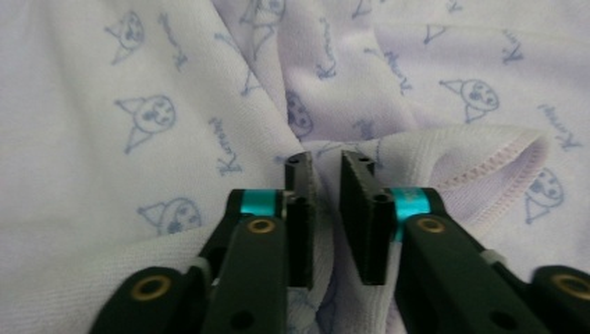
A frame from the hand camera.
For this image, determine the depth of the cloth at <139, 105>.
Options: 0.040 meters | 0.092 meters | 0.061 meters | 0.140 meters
0.140 meters
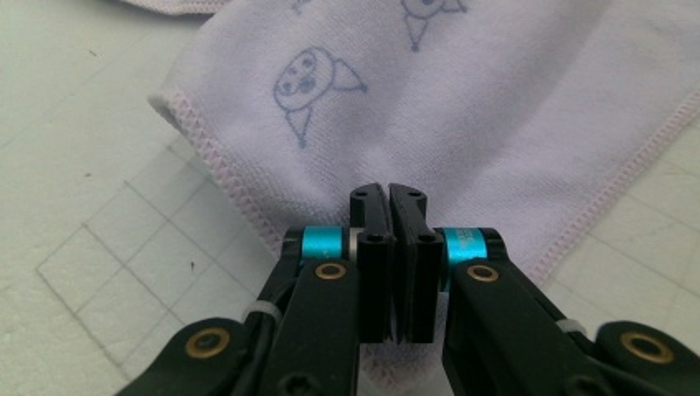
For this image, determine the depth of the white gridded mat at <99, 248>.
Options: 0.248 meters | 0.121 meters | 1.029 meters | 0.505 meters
0.121 meters
